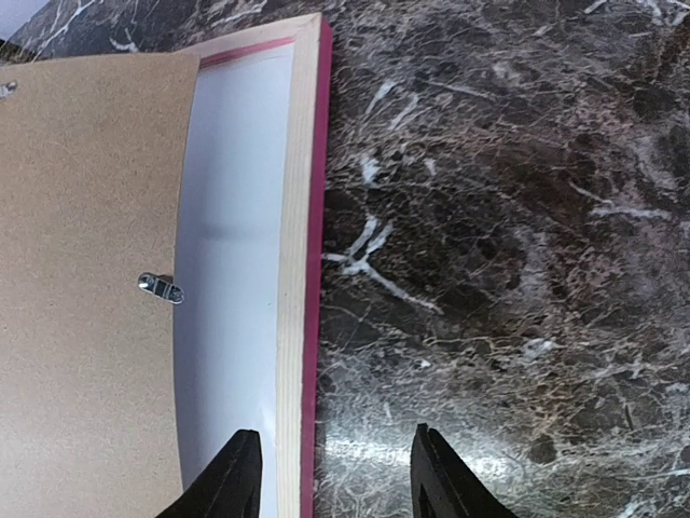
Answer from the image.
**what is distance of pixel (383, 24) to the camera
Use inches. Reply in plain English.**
That's 7.1 inches.

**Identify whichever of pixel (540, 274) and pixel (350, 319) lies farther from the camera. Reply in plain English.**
Looks like pixel (350, 319).

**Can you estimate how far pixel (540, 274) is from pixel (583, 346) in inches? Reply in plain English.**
Just about 1.7 inches.

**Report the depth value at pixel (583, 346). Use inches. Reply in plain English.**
I'd say 5.7 inches.

